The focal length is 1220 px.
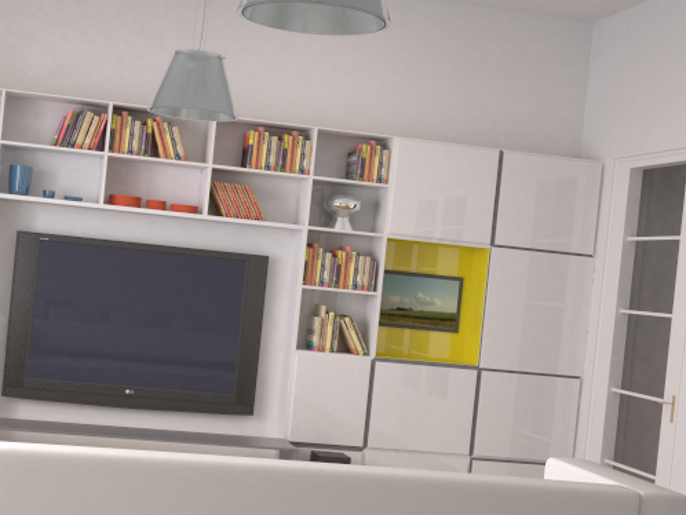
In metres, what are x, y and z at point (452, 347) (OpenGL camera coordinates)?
(0.75, -0.63, -8.55)

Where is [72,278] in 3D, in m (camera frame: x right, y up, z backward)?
(-1.75, -0.14, -7.78)

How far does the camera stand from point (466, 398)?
826cm

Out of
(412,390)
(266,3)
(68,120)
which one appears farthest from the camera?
(412,390)

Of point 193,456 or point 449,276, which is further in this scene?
point 449,276

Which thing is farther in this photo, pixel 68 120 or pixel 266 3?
pixel 68 120

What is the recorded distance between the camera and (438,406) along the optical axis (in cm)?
820

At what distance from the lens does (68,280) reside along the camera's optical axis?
7776 millimetres

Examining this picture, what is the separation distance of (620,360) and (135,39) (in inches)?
150

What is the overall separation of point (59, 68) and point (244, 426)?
105 inches

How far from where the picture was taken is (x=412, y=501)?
4142 millimetres

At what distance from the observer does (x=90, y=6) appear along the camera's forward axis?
26.2 feet

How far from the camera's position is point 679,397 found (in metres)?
7.29

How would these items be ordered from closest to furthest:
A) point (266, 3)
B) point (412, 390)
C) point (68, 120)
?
1. point (266, 3)
2. point (68, 120)
3. point (412, 390)

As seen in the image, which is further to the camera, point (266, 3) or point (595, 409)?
point (595, 409)

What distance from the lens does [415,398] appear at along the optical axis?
8159mm

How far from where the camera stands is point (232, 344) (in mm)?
8055

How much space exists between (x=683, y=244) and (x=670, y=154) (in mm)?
604

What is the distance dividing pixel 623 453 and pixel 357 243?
2.28 metres

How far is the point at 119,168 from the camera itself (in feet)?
26.0

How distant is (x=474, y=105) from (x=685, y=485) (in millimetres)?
3008

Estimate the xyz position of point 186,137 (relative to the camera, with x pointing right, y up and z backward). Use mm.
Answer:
(-1036, 798, -8051)

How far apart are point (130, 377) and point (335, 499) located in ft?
13.3
